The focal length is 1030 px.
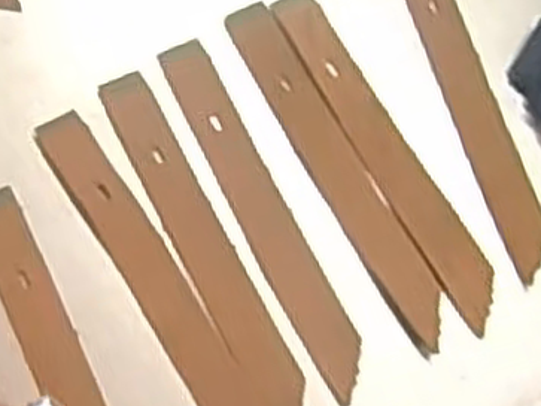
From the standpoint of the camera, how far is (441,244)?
342 mm

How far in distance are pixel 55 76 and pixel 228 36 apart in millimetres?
61

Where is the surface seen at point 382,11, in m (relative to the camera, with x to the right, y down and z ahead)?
(0.039, -0.067, 0.363)

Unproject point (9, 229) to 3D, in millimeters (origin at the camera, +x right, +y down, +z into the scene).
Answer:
(-83, 9, 325)

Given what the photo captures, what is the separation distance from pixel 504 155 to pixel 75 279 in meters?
0.148

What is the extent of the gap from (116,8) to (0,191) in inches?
2.96

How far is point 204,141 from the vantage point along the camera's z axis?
0.343 m

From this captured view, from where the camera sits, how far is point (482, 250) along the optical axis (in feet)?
1.131

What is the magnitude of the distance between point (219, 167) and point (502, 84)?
0.334ft

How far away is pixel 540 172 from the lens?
1.166ft

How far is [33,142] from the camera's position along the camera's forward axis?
1.097 ft

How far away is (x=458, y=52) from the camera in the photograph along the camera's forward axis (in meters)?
0.363

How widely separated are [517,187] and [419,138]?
3.5 centimetres

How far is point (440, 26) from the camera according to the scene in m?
0.364

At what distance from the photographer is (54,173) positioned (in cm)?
33.2

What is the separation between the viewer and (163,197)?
0.335m

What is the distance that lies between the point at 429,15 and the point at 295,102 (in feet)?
0.193

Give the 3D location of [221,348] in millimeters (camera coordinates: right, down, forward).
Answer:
(-16, 45, 327)
